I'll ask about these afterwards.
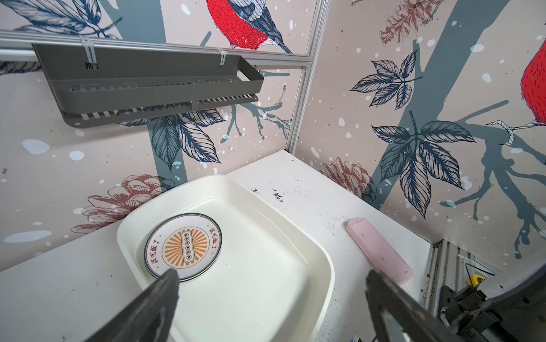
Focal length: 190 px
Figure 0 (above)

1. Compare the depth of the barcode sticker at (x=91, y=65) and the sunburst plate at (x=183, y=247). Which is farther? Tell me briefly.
The sunburst plate.
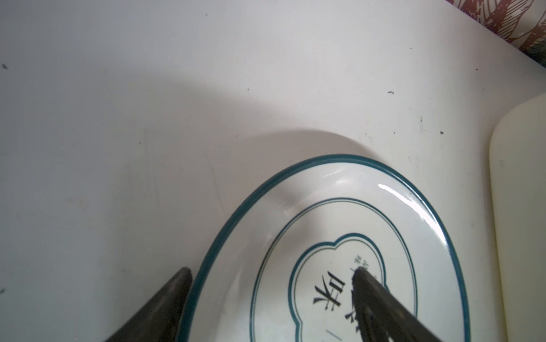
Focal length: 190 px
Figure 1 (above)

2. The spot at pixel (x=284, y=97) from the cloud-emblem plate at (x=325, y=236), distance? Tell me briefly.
Roughly 89 mm in a straight line.
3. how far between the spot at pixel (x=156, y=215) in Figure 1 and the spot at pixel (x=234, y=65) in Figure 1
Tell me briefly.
approx 93 mm
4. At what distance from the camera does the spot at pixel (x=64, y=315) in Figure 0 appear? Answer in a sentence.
Its depth is about 372 mm.
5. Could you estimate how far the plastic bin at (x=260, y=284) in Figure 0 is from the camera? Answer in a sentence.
The depth is 471 mm.
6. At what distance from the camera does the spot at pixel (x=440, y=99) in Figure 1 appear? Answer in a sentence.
That's 180 mm.
